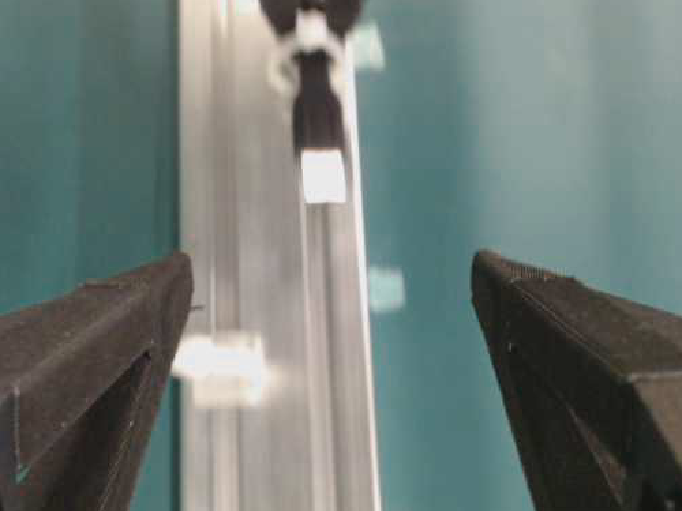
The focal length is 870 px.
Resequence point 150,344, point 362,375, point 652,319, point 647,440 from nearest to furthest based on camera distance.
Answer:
point 647,440
point 652,319
point 150,344
point 362,375

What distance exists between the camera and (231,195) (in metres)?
0.302

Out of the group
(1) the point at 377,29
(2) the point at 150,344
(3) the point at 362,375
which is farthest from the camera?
(1) the point at 377,29

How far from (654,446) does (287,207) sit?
227 mm

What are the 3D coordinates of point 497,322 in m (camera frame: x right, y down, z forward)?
(0.025, 0.011, 0.137)

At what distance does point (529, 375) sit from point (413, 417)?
0.171 meters

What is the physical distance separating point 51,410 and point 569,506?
0.068 meters

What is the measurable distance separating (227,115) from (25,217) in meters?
0.085

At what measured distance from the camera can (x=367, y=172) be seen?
0.318 metres

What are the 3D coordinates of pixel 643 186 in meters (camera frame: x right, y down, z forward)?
(0.109, -0.025, 0.312)

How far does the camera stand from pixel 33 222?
0.322 meters

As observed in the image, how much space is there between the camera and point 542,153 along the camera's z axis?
317mm

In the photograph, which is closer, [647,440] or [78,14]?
[647,440]

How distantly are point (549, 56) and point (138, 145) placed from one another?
0.523ft

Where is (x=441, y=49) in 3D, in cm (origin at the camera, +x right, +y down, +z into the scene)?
(3.8, -7.9, 33.0)

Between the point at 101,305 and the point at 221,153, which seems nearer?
the point at 101,305

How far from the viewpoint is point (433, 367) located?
0.978ft

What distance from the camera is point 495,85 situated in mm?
325

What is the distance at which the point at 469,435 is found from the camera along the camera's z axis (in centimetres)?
29.1

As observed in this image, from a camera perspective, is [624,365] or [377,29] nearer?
[624,365]

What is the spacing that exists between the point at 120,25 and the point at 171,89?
0.119 feet

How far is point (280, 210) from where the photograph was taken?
29.7 centimetres

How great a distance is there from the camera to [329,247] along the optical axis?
292 mm
